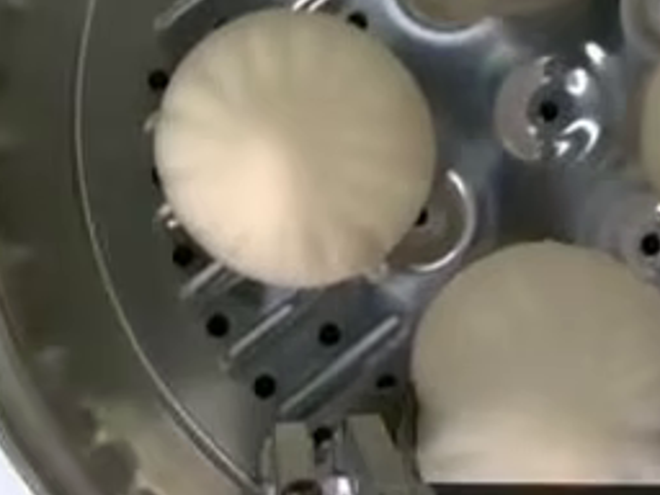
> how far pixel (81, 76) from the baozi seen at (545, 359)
About 15.5 centimetres
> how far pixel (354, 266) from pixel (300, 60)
About 5.5 centimetres
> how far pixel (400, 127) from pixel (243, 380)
About 9.3 centimetres
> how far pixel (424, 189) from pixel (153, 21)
About 9.9 centimetres
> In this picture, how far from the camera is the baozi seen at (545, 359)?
About 21.2 centimetres
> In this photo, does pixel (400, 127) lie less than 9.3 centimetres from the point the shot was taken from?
No
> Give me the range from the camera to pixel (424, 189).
About 23.3 centimetres
